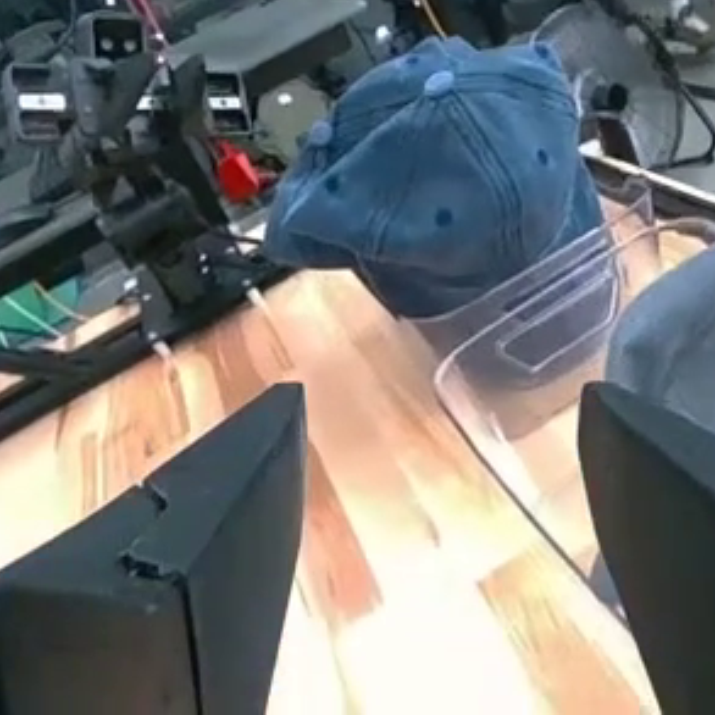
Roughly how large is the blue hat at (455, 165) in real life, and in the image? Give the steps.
True size ≈ 20.4 cm
Edges: (291, 263), (573, 96)
Size in the image = √((573 - 291)² + (263 - 96)²) = 328 px
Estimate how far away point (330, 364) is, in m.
0.657
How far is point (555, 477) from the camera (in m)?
0.452
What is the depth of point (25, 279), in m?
1.193
